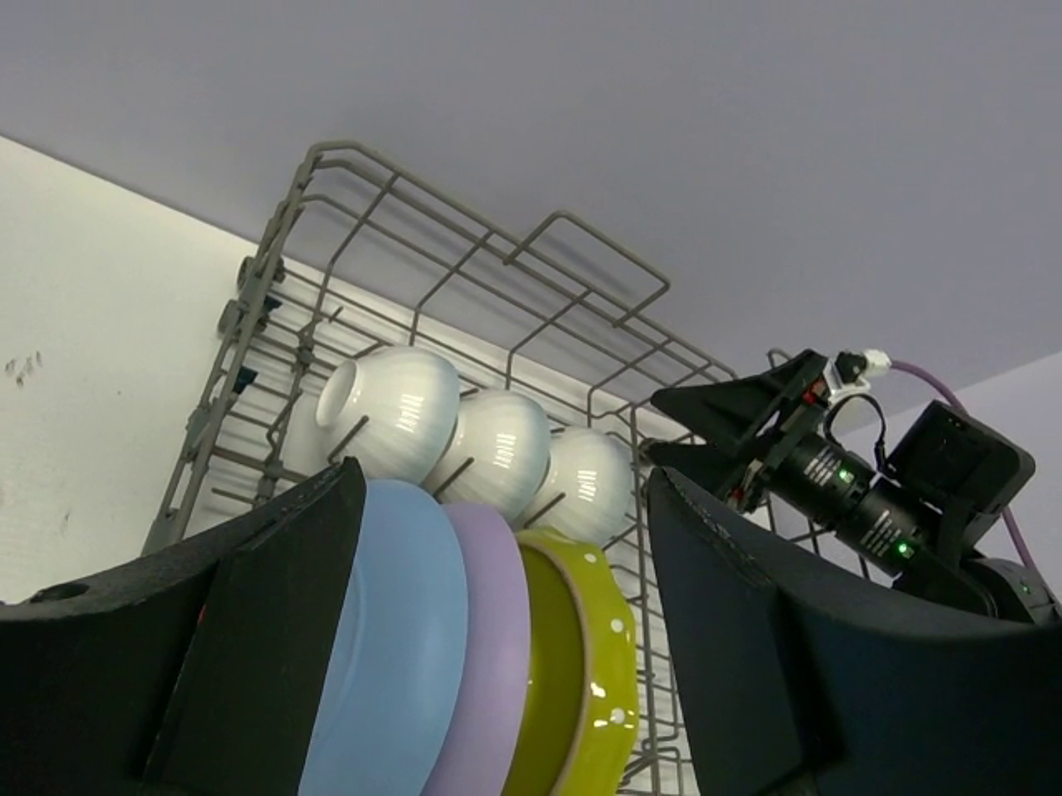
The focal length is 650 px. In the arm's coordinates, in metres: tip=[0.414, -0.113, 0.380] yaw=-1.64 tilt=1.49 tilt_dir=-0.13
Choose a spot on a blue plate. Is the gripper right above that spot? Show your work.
Blue plate: at (392, 680)
Spot straight below the gripper: (142, 689)
Error right in the picture ≈ 0.056 m
Error up in the picture ≈ -0.016 m
Picture right, in the arm's axes = (cos(yaw), sin(yaw)) = (cos(-1.64), sin(-1.64)) = (-0.069, -0.998)
Picture up, in the arm's axes = (-sin(yaw), cos(yaw)) = (0.998, -0.069)
Move = error right · picture right + error up · picture up = 0.056 · (-0.069, -0.998) + (-0.016) · (0.998, -0.069) = (-0.020, -0.055) m
Target = tip + move = (0.414, -0.113) + (-0.020, -0.055) = (0.394, -0.168) m
Length of the move = √((-0.020)² + (-0.055)²) = 0.059 m
Lined up (within 0.02 m)? 0.059 ≥ 0.02, so no
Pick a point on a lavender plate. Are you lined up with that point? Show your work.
Lavender plate: at (473, 762)
Spot straight below the gripper: (142, 689)
Error right in the picture ≈ 0.093 m
Error up in the picture ≈ -0.044 m
Picture right, in the arm's axes = (cos(yaw), sin(yaw)) = (cos(-1.64), sin(-1.64)) = (-0.069, -0.998)
Picture up, in the arm's axes = (-sin(yaw), cos(yaw)) = (0.998, -0.069)
Move = error right · picture right + error up · picture up = 0.093 · (-0.069, -0.998) + (-0.044) · (0.998, -0.069) = (-0.050, -0.090) m
Target = tip + move = (0.414, -0.113) + (-0.050, -0.090) = (0.364, -0.203) m
Length of the move = √((-0.050)² + (-0.090)²) = 0.103 m
Lined up (within 0.02 m)? 0.103 ≥ 0.02, so no
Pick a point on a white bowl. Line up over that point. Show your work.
White bowl: at (404, 388)
Spot straight below the gripper: (142, 689)
Error right in the picture ≈ 0.077 m
Error up in the picture ≈ 0.181 m
Picture right, in the arm's axes = (cos(yaw), sin(yaw)) = (cos(-1.64), sin(-1.64)) = (-0.069, -0.998)
Picture up, in the arm's axes = (-sin(yaw), cos(yaw)) = (0.998, -0.069)
Move = error right · picture right + error up · picture up = 0.077 · (-0.069, -0.998) + 0.181 · (0.998, -0.069) = (0.175, -0.089) m
Target = tip + move = (0.414, -0.113) + (0.175, -0.089) = (0.589, -0.202) m
Length of the move = √(0.175² + (-0.089)²) = 0.196 m
Lined up already (within 0.02 m)? 0.196 ≥ 0.02, so no
